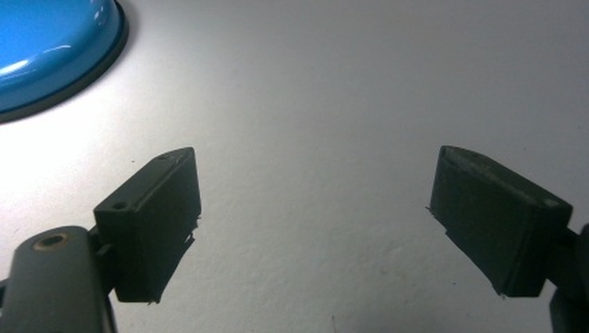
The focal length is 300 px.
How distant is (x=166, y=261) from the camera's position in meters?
0.076

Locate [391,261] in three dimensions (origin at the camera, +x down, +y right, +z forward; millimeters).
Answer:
(40, 42, 128)

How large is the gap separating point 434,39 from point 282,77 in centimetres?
11.0

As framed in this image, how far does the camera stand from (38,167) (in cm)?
16.2

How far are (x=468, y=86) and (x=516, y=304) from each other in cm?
12.3

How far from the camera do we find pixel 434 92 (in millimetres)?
181

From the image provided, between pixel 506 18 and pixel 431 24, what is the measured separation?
5.5 cm

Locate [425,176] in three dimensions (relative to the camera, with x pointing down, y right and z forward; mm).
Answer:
(5, 66, 150)

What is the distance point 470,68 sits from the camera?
0.626 ft

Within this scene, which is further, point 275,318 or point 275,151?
point 275,151

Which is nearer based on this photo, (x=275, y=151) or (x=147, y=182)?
(x=147, y=182)

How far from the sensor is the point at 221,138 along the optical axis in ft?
0.548

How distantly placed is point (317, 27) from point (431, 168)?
134 mm

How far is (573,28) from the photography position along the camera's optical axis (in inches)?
8.24

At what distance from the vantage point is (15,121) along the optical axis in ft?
0.595

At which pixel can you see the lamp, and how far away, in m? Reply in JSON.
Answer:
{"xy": [47, 47], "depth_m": 0.182}

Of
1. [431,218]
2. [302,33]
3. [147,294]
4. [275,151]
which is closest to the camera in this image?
[147,294]

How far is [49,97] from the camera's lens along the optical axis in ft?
0.600
